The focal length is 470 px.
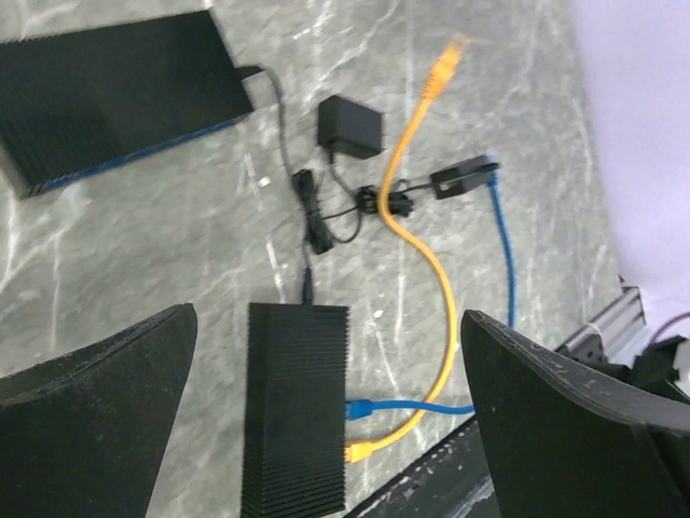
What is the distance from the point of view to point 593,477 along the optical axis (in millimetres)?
70

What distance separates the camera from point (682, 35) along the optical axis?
0.639 meters

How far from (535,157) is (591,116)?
20.7 cm

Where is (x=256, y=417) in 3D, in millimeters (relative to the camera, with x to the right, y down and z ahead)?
(-56, 99, 292)

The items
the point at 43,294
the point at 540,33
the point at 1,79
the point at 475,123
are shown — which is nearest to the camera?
the point at 1,79

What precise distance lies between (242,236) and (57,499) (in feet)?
0.793

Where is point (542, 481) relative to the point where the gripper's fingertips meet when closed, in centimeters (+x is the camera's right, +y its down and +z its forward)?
(4.3, 2.4, -6.2)

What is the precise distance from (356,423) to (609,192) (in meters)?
0.625

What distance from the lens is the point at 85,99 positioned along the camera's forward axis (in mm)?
234

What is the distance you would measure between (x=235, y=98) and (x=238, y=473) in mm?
237

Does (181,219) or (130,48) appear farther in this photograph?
(181,219)

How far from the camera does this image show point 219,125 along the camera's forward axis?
0.289 metres

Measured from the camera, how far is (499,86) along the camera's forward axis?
1.776 feet

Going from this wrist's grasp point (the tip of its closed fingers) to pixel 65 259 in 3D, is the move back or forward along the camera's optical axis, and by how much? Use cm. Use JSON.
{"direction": "forward", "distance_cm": 9.7}

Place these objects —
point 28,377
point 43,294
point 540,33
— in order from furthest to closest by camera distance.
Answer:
point 540,33
point 43,294
point 28,377

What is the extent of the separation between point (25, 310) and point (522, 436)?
241 mm

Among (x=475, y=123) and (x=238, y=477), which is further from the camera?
(x=475, y=123)

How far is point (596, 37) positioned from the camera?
2.356 feet

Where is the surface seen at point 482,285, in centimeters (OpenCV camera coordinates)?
(14.3, 2.8, 48.5)

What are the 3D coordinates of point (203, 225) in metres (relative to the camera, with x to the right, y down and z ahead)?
(-0.090, -0.022, 0.297)

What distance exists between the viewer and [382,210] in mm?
370

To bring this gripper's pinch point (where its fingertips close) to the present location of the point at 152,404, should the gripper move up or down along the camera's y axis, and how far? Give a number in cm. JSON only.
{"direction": "down", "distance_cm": 1.8}

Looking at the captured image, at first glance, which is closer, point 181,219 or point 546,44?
point 181,219

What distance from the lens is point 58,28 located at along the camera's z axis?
0.830ft

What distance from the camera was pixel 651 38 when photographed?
666 millimetres

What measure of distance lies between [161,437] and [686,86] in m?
0.801

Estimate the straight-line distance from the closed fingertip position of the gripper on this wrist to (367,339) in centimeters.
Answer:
23.3
